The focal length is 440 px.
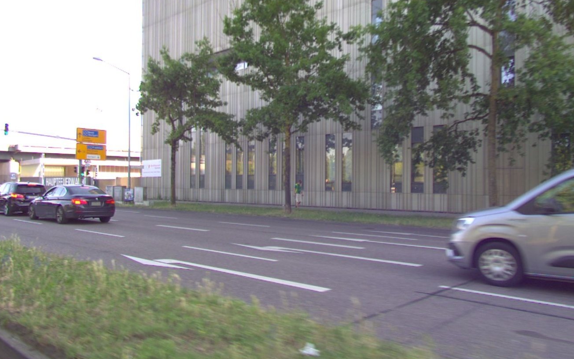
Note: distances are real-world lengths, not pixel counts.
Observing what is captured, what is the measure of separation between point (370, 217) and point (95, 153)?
84.4 ft

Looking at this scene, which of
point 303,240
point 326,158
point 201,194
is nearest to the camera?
point 303,240

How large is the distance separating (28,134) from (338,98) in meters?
26.3

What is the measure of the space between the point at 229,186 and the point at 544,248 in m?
30.1

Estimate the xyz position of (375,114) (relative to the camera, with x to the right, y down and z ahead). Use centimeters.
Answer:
(537, -384, 2654)

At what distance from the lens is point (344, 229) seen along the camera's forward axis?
16.8 meters

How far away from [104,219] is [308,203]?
1516 centimetres

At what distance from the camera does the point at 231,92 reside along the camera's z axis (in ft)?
115

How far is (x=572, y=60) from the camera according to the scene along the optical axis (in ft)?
38.9

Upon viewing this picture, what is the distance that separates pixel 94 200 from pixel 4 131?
21.3 m

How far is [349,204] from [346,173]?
6.36 ft

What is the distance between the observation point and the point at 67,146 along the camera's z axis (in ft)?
237

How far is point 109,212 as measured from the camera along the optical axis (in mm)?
16410

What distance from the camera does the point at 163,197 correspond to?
4121cm

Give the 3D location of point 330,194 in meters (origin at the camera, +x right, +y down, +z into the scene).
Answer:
(2.87, 0.90, 28.56)

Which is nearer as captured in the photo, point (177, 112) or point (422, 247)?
point (422, 247)

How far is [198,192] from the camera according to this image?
37.7m

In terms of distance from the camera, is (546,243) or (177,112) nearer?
(546,243)

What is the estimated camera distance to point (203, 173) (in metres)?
37.6

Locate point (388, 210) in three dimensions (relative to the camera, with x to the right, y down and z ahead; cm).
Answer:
(601, 177, 2586)

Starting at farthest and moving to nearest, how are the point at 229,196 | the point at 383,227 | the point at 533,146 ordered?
the point at 229,196, the point at 533,146, the point at 383,227

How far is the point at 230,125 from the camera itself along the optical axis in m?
28.8
